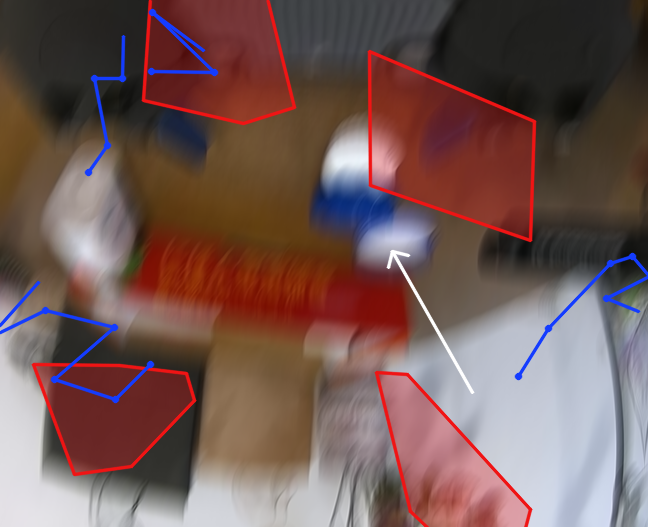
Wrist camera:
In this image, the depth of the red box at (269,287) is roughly 11.2 inches.
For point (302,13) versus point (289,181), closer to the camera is point (302,13).
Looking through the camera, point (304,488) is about 21.0 inches away.
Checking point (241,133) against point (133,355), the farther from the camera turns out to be point (133,355).
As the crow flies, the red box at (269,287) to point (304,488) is 19.2 inches.
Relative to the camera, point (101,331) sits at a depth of 16.9 inches.
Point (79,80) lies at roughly 1.9 inches from the camera.
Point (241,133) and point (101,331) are 17.3 inches apart.
